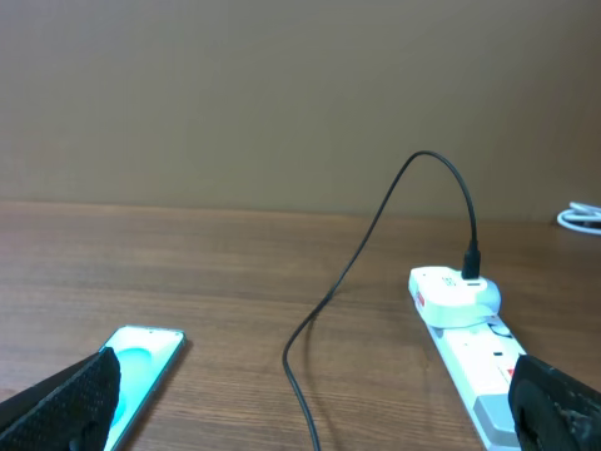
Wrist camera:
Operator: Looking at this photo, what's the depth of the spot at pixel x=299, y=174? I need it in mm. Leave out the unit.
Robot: 627
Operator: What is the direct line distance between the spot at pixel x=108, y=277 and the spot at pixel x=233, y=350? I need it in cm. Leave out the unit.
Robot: 20.5
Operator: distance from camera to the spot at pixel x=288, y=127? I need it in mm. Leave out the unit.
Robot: 597
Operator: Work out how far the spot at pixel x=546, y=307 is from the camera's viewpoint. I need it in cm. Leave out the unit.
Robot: 42.0
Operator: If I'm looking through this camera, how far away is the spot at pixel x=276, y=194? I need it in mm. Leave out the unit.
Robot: 647
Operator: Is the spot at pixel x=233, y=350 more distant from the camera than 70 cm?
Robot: No
